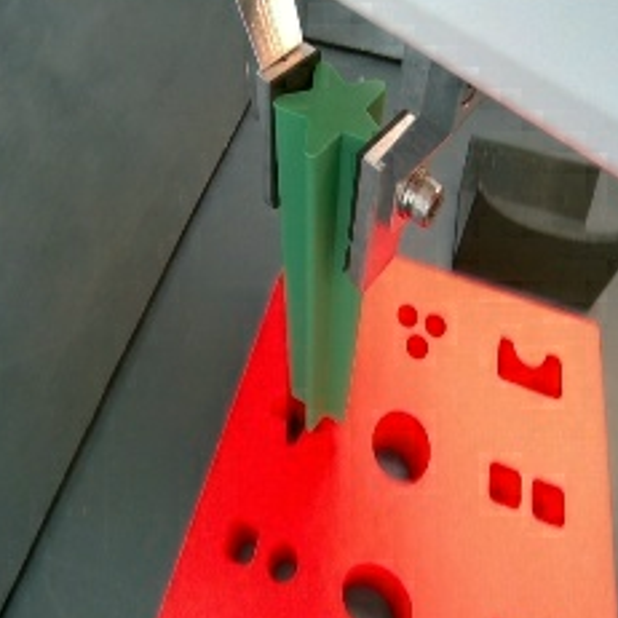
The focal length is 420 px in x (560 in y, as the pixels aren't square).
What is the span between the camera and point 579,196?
1.312 feet

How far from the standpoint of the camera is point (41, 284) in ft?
0.961

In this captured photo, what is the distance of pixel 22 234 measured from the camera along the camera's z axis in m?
0.287

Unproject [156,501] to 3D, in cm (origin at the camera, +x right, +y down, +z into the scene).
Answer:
(-10.8, 10.2, 29.2)

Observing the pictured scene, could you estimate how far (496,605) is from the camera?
223mm

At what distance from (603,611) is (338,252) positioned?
0.689 ft

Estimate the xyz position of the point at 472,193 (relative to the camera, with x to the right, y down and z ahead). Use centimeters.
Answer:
(16.1, -8.5, 41.6)

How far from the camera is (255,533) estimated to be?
0.248 meters

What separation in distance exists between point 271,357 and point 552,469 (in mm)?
183

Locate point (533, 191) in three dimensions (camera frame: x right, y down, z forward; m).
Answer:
(0.218, -0.086, 0.408)

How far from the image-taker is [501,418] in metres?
0.269

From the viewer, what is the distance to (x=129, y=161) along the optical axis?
35.7 centimetres

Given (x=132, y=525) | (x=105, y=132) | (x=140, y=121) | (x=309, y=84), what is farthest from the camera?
(x=140, y=121)

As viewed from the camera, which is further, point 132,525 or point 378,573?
point 132,525

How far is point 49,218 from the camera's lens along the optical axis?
0.301 metres

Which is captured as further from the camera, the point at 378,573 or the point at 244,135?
the point at 244,135

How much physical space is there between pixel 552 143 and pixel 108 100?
453 mm

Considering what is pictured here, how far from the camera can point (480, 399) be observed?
27.4cm

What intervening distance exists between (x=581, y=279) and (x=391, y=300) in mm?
169

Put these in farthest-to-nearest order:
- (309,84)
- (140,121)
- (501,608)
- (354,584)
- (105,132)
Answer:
(140,121), (105,132), (354,584), (501,608), (309,84)

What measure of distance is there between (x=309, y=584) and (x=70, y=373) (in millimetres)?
206

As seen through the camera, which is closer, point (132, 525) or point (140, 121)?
point (132, 525)

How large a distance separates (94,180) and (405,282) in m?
0.252
